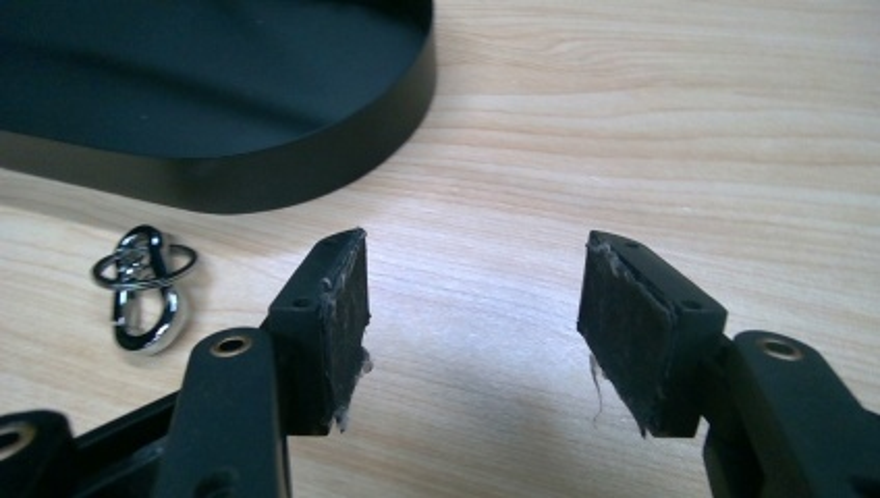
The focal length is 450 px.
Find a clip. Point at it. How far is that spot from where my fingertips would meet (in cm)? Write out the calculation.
Where the fingertips would meet: pixel (474, 275), depth ≈ 11.2 cm
Clip: pixel (138, 258), depth ≈ 15.1 cm
Forward = object depth − fingertip depth = 15.1 − 11.2 = 3.9 cm
Right of the fingertips ≈ -11.1 cm
Down from the fingertips ≈ -0.3 cm
Total distance = √(forward² + right² + down²) = √(3.9² + (-11.1)² + (-0.3)²) = 11.8 cm
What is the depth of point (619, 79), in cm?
19.8
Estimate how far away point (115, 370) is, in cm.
13.8
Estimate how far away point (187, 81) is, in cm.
21.2
